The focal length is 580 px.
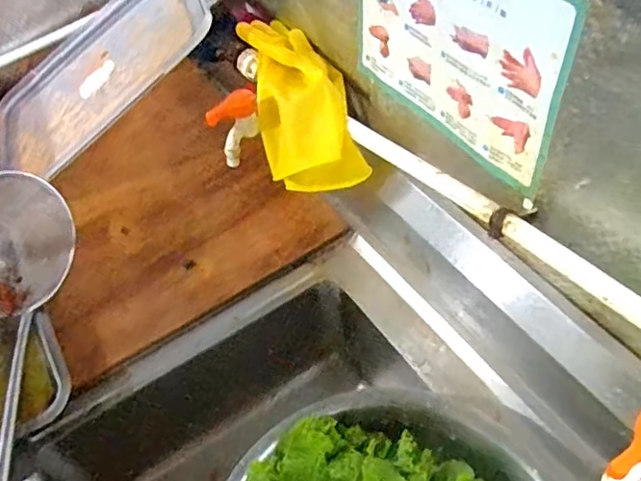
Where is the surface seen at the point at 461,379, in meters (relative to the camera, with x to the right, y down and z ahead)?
(0.167, 0.164, 0.685)

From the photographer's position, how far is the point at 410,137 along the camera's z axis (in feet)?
2.117

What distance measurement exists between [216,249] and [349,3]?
0.354 metres

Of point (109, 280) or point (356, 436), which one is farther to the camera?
point (109, 280)

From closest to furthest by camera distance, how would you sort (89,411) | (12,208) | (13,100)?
(89,411), (12,208), (13,100)

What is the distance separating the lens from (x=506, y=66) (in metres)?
0.481

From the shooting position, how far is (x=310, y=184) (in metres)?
0.726

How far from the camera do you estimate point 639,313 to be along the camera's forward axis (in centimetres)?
44.8

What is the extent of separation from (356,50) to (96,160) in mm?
435

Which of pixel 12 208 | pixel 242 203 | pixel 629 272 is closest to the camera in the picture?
pixel 629 272

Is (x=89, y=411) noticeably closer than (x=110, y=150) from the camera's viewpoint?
Yes

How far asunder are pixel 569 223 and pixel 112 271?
1.797 ft

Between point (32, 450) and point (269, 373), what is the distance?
33.0 cm

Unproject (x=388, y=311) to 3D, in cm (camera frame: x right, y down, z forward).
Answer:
(8.6, 9.0, 73.8)

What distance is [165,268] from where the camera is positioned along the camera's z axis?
2.483 ft

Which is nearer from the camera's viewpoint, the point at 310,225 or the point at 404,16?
the point at 404,16

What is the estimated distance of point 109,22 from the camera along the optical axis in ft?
2.890

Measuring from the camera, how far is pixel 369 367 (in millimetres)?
875

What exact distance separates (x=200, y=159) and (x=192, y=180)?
4.1 cm

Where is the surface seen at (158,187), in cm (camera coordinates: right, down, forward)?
(-23.5, -7.8, 84.1)

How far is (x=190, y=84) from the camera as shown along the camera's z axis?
98.9 centimetres

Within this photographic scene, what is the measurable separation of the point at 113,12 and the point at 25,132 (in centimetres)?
22.9

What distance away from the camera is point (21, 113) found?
35.94 inches
